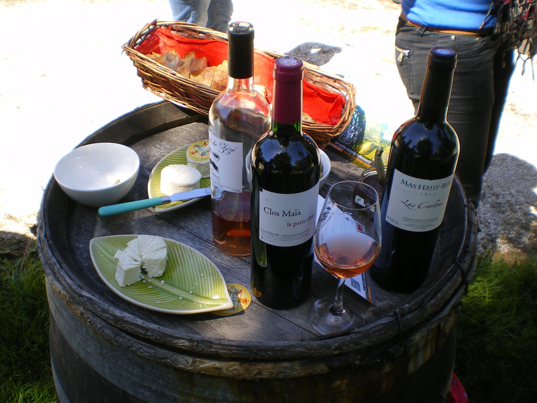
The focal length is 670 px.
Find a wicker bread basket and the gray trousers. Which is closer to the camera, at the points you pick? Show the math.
Wicker bread basket: at (206, 94), depth: about 104.7 cm
Gray trousers: at (466, 92), depth: about 122.0 cm
Comparison: 104.7 < 122.0
Closer: wicker bread basket
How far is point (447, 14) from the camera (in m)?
1.176
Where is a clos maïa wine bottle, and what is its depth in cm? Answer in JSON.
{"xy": [283, 195], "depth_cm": 68.6}
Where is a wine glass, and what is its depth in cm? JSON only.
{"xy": [344, 247], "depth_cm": 75.2}
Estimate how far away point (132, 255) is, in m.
0.808
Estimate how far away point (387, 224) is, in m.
0.759
